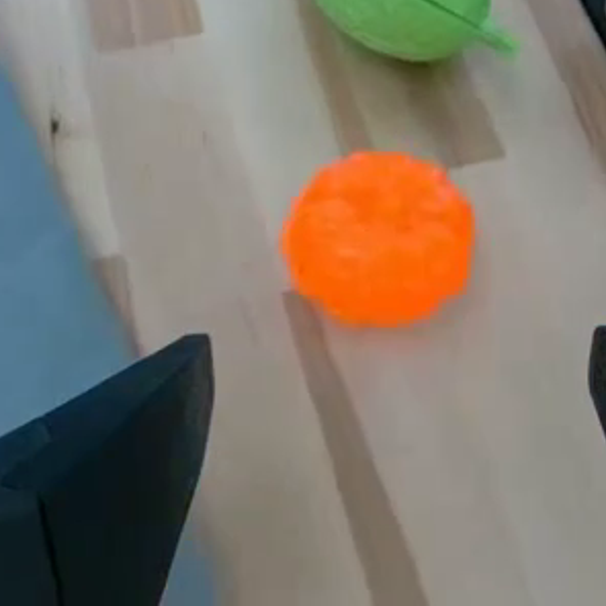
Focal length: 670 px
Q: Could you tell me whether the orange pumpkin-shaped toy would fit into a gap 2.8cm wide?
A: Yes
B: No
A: B
